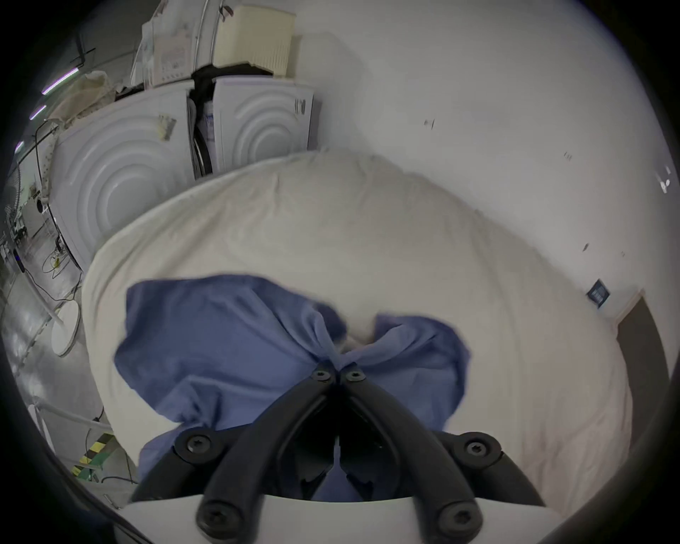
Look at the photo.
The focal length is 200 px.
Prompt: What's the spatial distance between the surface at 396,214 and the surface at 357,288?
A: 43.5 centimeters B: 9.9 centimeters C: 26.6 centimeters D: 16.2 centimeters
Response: C

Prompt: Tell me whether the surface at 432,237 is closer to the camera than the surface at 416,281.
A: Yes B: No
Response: B

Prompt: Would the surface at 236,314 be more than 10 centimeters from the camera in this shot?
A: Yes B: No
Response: A

